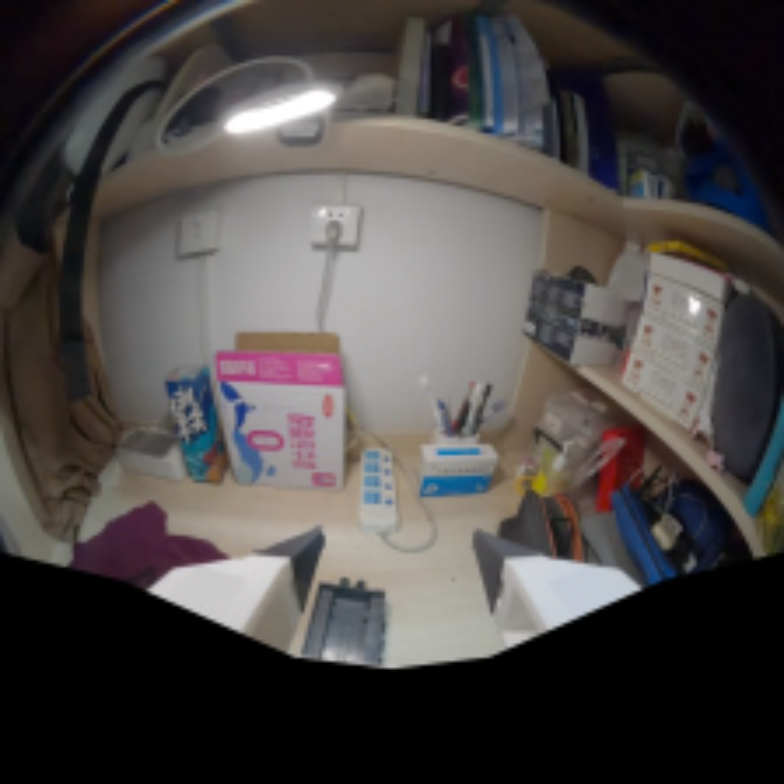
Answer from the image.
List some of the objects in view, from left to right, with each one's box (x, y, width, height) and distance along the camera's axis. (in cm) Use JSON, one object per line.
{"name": "blue carton", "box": [164, 368, 64, 115], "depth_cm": 44.9}
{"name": "pink and white box", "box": [217, 350, 129, 140], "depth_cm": 48.8}
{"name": "white power strip", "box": [360, 448, 39, 84], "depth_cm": 48.9}
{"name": "blue and white box", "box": [420, 444, 77, 53], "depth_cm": 54.9}

